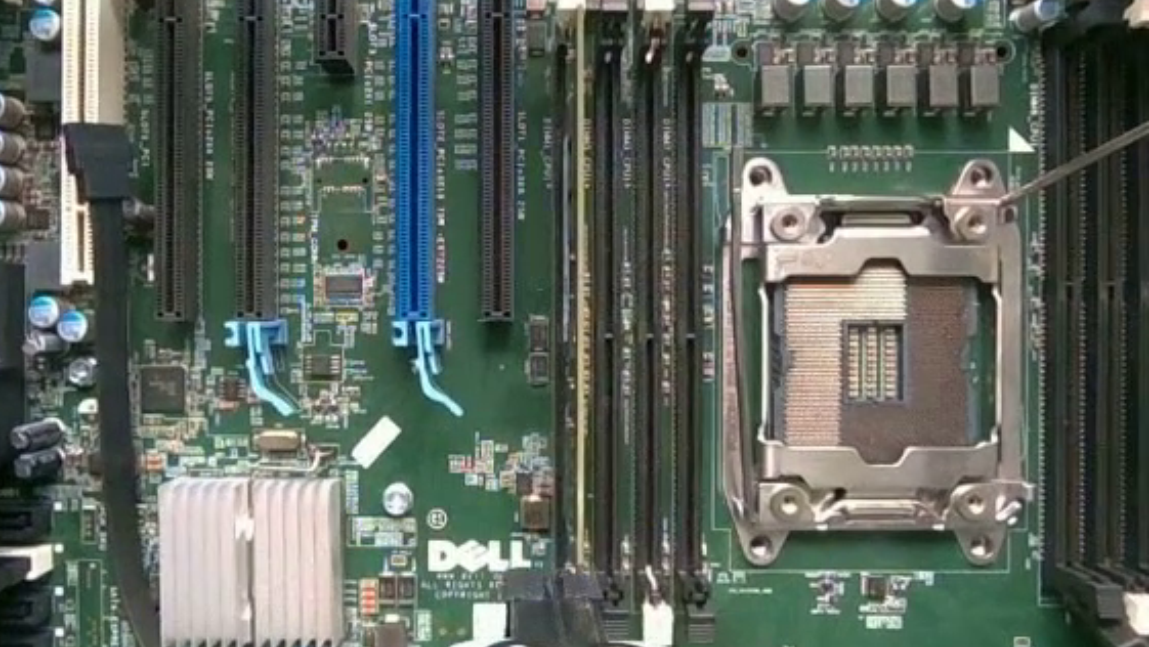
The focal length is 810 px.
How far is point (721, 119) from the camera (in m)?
0.21
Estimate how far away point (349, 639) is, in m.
0.21
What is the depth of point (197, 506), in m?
0.20
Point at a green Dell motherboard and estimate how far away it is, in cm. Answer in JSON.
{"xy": [353, 209], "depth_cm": 21.0}
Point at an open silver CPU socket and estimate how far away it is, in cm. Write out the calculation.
Pixel: (873, 359)
Endpoints: (876, 197), (876, 529)
Span in the image = 529 - 197 = 332 px
Physical span ≈ 8.4 cm
Distance from the camera = focal length * physical span / span in the image = 810 * 8.4 / 332 = 20.5 cm
